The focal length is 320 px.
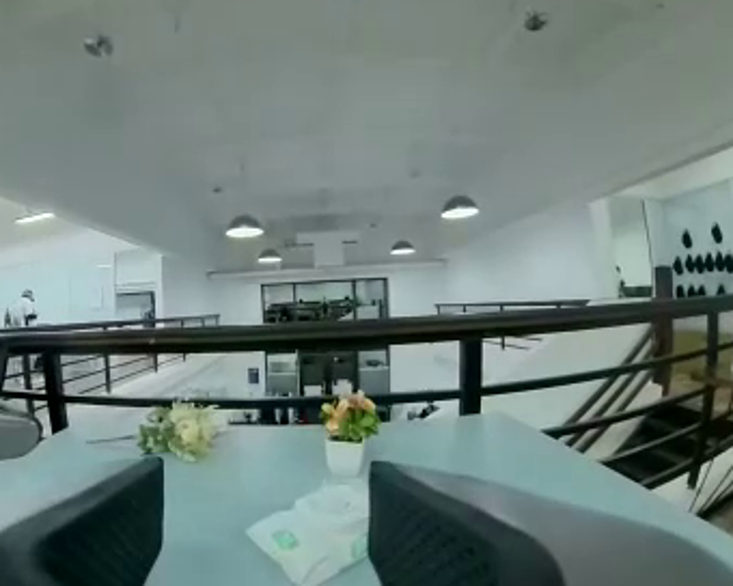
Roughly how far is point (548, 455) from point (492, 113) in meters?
4.355

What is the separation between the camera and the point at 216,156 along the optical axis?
12.361 feet

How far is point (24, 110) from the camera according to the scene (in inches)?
60.48

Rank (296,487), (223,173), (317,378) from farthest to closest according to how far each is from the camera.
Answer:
1. (317,378)
2. (223,173)
3. (296,487)

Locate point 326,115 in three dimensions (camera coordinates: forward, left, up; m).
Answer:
(3.628, 0.378, 2.108)

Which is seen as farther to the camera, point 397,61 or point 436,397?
point 397,61

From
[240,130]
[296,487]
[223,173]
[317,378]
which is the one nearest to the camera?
[296,487]

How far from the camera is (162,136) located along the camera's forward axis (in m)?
3.029

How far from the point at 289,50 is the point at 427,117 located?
1.961 m

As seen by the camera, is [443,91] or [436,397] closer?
[436,397]

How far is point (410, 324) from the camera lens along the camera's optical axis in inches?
37.43

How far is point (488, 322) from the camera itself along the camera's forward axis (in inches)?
38.77

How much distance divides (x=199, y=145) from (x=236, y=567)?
4250mm

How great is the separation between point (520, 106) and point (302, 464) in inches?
182.93

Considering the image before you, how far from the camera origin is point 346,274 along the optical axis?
670.5 centimetres

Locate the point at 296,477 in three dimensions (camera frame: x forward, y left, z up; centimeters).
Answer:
(52.1, 10.9, -32.9)

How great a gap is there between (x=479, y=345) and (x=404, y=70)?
10.687ft

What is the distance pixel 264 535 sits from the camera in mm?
322

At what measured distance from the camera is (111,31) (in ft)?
5.260

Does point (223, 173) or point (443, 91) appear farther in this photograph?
point (223, 173)

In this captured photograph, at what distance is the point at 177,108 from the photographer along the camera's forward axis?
274.4 cm

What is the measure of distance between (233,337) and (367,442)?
0.459m

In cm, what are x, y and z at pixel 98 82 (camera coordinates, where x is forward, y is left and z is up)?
(195.6, 221.7, 197.4)
